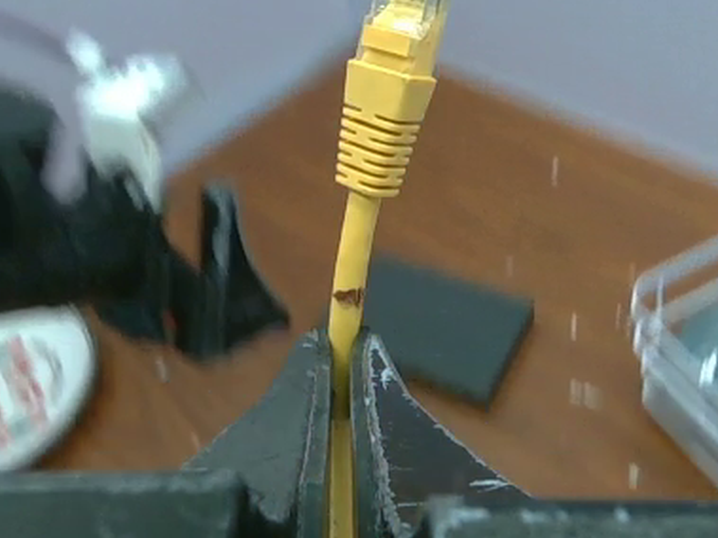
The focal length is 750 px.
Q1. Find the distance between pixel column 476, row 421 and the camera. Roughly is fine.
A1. around 58 centimetres

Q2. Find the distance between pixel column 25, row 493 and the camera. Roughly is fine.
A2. around 3 centimetres

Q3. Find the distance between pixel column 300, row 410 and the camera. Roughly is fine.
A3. around 10 centimetres

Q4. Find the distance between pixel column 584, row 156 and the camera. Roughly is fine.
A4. around 76 centimetres

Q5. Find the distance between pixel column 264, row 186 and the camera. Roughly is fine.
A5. around 81 centimetres

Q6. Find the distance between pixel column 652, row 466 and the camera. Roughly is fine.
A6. around 53 centimetres

